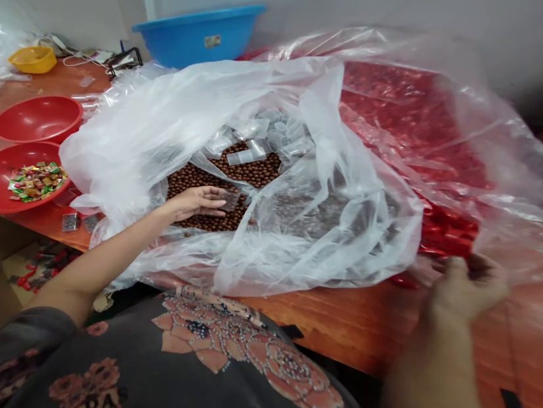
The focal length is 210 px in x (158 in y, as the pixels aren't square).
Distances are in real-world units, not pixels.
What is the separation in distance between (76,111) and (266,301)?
2.618 ft

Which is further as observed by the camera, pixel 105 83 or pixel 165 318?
pixel 105 83

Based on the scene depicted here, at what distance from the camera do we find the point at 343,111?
1.792 ft

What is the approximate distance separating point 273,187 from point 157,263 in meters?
0.28

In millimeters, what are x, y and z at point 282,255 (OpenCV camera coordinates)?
(13, 113, 392)

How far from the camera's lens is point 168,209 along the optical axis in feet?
1.05

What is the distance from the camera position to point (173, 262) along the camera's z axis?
0.34 meters

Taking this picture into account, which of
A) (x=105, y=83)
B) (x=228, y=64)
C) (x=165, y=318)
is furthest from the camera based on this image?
(x=105, y=83)

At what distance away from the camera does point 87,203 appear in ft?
0.94

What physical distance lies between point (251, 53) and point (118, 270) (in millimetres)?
778

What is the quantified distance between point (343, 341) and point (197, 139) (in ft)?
1.70

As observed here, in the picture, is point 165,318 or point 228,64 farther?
point 228,64

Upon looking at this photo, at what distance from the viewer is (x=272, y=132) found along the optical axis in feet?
1.56

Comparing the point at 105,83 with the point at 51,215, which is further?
the point at 105,83

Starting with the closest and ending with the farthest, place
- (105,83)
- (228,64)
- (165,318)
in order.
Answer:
(165,318) < (228,64) < (105,83)

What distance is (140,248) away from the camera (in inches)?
11.88

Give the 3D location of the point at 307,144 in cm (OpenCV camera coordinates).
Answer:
(6.6, -16.2, 49.1)

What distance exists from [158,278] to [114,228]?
150mm

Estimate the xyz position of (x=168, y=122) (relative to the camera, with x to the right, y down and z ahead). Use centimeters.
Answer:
(-15.5, -17.4, 29.2)

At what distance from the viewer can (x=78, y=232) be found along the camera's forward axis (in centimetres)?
34.1

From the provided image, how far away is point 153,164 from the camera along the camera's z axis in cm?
30.8

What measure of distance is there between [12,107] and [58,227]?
48.1 cm

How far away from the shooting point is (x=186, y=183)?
0.45m
